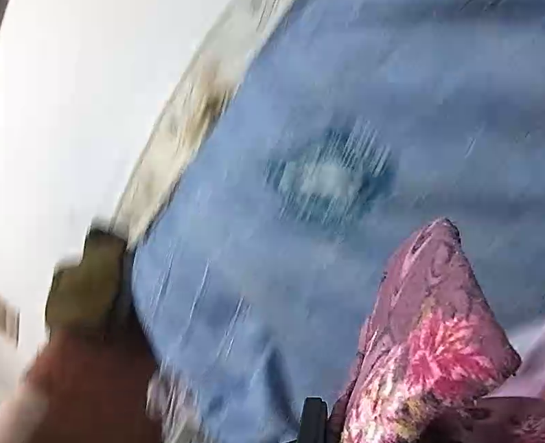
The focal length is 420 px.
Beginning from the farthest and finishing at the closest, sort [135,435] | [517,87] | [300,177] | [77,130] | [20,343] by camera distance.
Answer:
[20,343] → [77,130] → [135,435] → [300,177] → [517,87]

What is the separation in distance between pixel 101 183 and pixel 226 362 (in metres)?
0.562

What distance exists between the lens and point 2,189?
3.577 feet

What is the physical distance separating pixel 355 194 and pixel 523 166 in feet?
0.536

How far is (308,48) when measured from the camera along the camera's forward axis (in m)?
0.411

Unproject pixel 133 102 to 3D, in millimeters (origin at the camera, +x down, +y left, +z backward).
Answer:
(-248, 286, -808)

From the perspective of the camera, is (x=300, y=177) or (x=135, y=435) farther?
(x=135, y=435)

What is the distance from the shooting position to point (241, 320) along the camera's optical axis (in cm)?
57.3

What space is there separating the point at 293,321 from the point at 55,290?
64.6 centimetres

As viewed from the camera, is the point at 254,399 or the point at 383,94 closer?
the point at 383,94

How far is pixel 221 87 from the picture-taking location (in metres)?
0.724

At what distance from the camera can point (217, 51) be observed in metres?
0.695

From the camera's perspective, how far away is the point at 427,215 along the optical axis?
37.4cm

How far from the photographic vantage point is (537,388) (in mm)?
293

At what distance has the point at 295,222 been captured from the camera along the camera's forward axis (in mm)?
462

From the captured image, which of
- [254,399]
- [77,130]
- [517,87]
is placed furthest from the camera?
[77,130]

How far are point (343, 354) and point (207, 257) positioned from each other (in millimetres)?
224

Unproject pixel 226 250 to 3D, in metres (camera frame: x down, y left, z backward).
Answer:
(0.036, 0.059, -0.541)

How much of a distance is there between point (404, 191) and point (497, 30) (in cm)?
17.4

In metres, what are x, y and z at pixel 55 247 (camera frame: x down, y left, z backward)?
(0.048, 0.643, -1.129)

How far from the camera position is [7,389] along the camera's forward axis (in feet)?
6.433

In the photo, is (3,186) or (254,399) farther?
(3,186)

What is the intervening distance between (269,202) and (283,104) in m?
0.112
